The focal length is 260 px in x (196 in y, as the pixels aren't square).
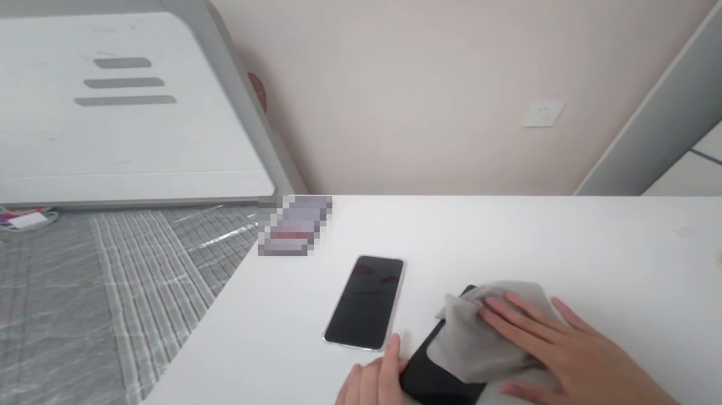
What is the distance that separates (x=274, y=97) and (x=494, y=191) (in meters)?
0.758

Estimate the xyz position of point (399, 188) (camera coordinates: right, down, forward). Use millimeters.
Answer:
(135, -61, 872)

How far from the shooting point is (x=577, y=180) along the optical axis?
30.77 inches

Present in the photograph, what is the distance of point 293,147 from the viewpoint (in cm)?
79.8

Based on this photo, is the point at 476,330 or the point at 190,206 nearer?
the point at 476,330

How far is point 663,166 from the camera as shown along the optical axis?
0.591 meters

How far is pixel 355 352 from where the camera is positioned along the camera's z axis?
11.05 inches

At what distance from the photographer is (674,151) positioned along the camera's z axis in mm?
558

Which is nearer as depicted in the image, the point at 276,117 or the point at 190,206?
the point at 276,117

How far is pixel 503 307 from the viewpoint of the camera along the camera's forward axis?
27.7cm

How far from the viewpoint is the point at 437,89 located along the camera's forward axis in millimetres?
703

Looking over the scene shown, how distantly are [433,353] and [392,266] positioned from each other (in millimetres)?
138

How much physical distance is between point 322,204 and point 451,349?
36.9 cm

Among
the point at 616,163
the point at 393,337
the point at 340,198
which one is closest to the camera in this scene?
the point at 393,337

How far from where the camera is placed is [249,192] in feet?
2.573

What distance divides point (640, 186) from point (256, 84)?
111.2 centimetres

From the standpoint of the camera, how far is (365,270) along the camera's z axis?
364 mm

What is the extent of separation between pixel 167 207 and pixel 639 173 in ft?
4.561

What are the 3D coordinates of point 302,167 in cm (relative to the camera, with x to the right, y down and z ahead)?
(-17.3, -14.2, 83.2)

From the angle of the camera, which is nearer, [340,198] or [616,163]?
[340,198]

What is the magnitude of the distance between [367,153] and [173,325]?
0.684 m

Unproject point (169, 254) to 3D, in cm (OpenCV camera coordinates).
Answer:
(-46.2, 17.0, 71.7)

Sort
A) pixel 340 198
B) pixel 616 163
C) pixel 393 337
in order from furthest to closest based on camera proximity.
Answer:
pixel 616 163 > pixel 340 198 > pixel 393 337
